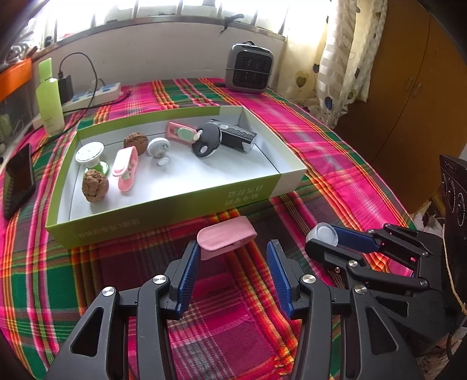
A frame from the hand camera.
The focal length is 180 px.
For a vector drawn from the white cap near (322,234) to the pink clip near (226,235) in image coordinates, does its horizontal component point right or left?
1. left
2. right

1

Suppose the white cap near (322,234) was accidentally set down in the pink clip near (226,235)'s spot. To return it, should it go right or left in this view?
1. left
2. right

2

